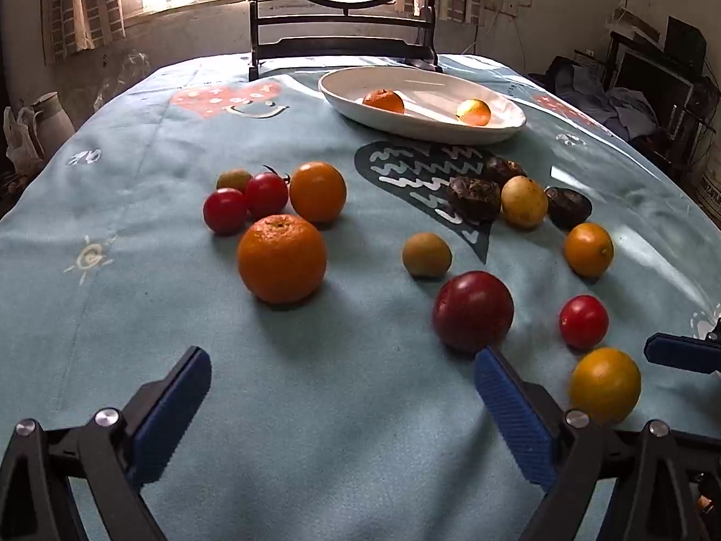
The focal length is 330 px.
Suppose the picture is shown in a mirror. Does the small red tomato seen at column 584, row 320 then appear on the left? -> yes
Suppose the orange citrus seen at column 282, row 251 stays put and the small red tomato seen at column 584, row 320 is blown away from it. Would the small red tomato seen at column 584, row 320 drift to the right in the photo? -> yes
